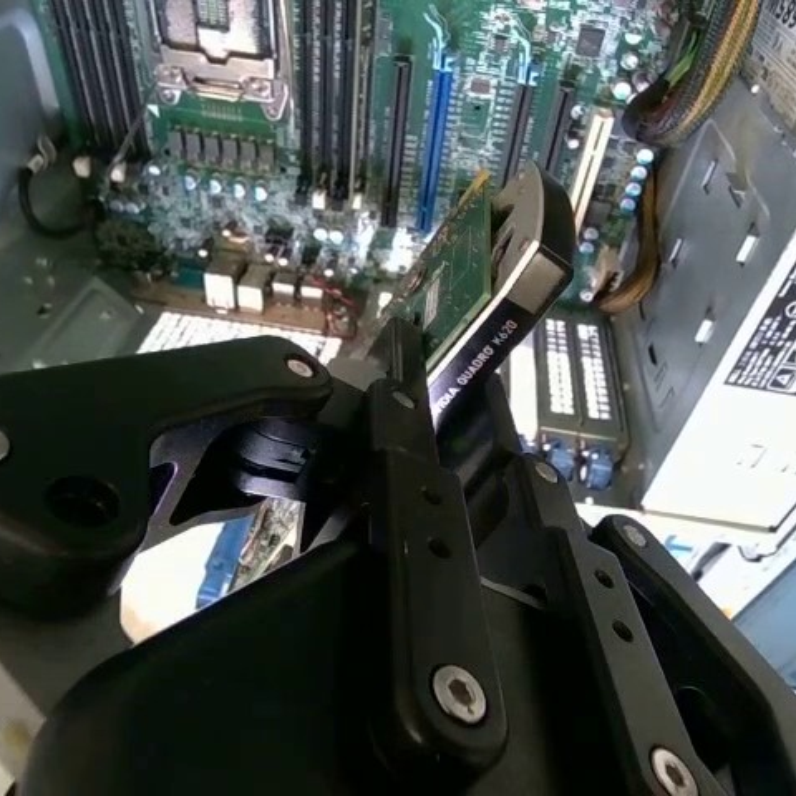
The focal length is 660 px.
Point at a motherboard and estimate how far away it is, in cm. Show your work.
Position in the image: (286, 148)
Edge pixels: (97, 168), (649, 168)
Size in pixels = 649 − 97 = 552 px
True size ≈ 30.4 cm
Distance from the camera = focal length × true size / size in pixels = 660 × 30.4 / 552 = 36.3 cm
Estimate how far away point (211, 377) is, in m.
0.095
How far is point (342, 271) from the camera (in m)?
0.408
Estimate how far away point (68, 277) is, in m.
0.370
